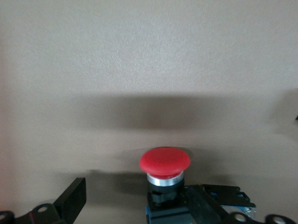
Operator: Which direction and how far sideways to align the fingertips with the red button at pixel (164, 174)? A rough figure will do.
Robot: 21 mm to the right
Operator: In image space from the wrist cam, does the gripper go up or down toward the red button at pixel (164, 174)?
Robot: Up
